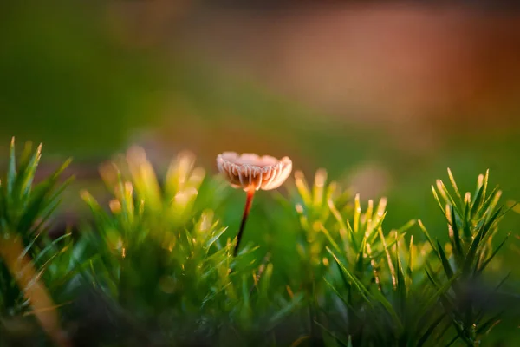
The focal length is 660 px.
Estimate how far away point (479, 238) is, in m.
0.091
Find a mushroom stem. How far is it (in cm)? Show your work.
Location: (244, 216)
Endpoints: (234, 256), (252, 186)
Apparent size = sqrt((252 - 234)**2 + (256 - 186)**2) = 72 px
Real size ~ 1.3 cm
Depth = focal length * real size / apparent size = 660 * 1.3 / 72 = 11.9 cm
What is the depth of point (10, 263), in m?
0.087
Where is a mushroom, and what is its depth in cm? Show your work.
Location: (252, 177)
Endpoints: (233, 254), (263, 155)
Apparent size = sqrt((263 - 233)**2 + (254 - 155)**2) = 103 px
Real size ~ 1.7 cm
Depth = focal length * real size / apparent size = 660 * 1.7 / 103 = 10.9 cm
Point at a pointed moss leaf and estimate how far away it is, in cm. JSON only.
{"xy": [11, 169], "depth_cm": 9.2}
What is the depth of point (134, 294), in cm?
8.3
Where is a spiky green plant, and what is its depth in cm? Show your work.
Location: (466, 254)
Endpoints: (466, 344), (478, 176)
Apparent size = sqrt((478 - 466)**2 + (344 - 176)**2) = 168 px
Real size ~ 2.4 cm
Depth = focal length * real size / apparent size = 660 * 2.4 / 168 = 9.4 cm
